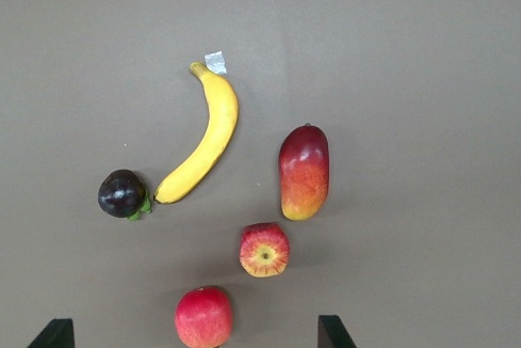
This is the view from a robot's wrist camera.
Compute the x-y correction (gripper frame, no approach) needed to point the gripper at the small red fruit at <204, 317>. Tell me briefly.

Move 1.7 cm to the left and 15.5 cm down.

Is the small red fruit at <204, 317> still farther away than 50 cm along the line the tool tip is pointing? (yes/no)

no

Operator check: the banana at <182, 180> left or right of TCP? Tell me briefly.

Left for the banana at <182, 180>.

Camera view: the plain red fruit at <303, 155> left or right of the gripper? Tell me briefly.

Right, no doubt.

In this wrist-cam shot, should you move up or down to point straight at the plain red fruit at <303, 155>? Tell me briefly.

Go up.

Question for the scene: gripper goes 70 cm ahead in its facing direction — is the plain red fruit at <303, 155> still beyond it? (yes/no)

no

